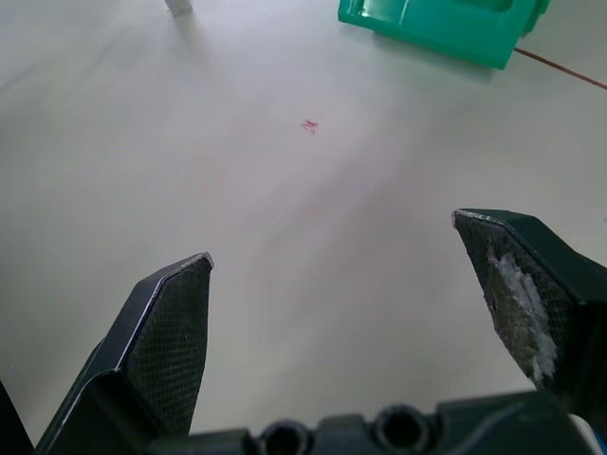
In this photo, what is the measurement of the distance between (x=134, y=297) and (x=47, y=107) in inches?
11.98

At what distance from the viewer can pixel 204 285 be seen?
9.8 cm

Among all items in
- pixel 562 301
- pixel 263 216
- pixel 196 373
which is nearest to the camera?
pixel 562 301

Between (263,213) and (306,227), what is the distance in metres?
0.029

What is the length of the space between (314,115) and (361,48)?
7.4 cm

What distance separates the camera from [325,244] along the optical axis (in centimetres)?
20.8

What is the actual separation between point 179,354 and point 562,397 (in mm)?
71

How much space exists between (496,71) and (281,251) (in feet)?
0.629

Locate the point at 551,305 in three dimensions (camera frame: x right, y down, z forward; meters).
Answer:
(0.044, 0.014, 0.064)

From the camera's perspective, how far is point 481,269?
8.9 cm

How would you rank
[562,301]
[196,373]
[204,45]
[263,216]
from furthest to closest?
[204,45], [263,216], [196,373], [562,301]

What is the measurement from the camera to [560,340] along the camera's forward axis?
0.205 feet

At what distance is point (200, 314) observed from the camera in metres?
0.092

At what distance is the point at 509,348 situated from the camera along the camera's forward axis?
80 mm

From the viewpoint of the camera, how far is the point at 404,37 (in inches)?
9.88

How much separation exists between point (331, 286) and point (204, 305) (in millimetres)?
105

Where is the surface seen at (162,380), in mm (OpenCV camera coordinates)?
(-25, 28, 69)

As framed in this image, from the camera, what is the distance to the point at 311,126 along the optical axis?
256mm

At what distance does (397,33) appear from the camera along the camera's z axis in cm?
25.1

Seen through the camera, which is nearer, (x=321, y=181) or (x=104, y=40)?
(x=321, y=181)

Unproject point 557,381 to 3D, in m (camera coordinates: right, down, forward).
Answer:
(0.045, 0.027, 0.064)

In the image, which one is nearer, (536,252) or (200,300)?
(536,252)
